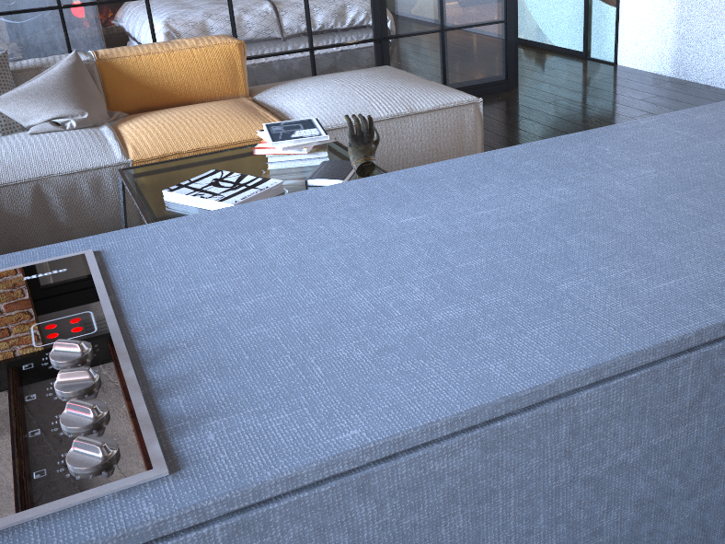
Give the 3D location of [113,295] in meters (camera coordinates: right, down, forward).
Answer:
(-0.28, 0.03, 0.93)

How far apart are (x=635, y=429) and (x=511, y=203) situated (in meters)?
0.41

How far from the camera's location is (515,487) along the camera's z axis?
73 centimetres

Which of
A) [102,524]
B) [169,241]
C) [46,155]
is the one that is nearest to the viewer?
[102,524]

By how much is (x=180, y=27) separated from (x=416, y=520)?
4068 millimetres

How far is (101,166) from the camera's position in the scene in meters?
3.13

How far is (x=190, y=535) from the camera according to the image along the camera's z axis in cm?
61

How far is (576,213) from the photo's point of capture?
1.04 metres

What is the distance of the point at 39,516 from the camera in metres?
0.60

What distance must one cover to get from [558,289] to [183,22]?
3902mm

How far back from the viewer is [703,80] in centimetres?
500

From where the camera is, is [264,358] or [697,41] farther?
[697,41]

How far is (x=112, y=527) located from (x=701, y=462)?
0.58 meters

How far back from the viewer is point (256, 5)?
175 inches

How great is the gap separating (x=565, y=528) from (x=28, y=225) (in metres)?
2.73

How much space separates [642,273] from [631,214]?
0.56 ft

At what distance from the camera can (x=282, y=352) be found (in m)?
0.78

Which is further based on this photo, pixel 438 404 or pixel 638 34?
pixel 638 34

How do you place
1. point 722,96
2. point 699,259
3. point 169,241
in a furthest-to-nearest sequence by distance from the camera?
point 722,96, point 169,241, point 699,259

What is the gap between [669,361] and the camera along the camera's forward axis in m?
0.75

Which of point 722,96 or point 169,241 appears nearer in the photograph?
point 169,241

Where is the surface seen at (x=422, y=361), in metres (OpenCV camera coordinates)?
(0.06, 0.08, 0.75)

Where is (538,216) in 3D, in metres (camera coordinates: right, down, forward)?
(0.23, -0.07, 1.04)
